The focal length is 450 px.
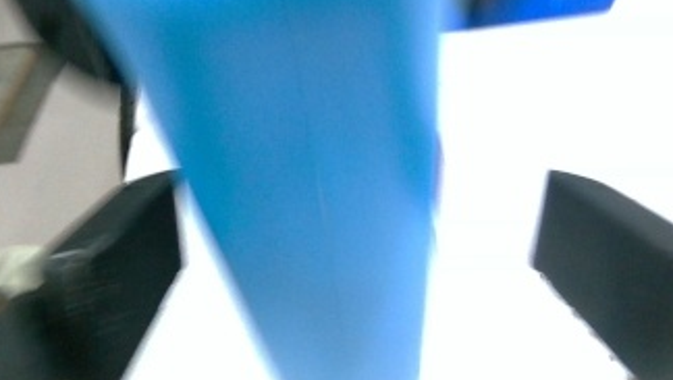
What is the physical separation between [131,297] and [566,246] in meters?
0.099

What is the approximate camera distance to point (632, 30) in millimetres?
360

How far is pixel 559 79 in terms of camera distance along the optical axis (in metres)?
0.326

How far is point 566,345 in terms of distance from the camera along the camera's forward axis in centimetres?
21.3

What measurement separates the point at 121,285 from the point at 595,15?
1.365ft

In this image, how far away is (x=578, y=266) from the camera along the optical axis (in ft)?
0.353

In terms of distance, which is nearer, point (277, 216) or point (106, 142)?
point (277, 216)

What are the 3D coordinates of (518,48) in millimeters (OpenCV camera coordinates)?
(140, -109, 349)

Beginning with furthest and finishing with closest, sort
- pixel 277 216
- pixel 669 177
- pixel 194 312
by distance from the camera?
pixel 669 177, pixel 194 312, pixel 277 216

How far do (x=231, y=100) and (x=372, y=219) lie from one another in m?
0.023

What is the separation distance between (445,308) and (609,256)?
5.32 inches

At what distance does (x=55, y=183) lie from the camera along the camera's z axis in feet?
3.730

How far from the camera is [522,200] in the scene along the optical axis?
263 mm

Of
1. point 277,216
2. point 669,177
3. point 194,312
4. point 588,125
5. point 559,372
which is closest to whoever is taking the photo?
point 277,216

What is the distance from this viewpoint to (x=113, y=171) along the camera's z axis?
1152 millimetres

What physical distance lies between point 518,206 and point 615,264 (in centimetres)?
17.0

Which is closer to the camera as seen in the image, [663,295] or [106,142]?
[663,295]

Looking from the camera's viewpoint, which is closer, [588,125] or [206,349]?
[206,349]

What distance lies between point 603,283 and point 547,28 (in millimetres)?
326

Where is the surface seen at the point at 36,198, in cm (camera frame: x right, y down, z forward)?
(-76.3, 2.2, 110.8)

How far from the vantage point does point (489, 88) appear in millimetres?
322

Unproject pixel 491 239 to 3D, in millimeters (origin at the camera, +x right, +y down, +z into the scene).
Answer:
(83, 27, 247)

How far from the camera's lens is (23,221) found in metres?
1.068
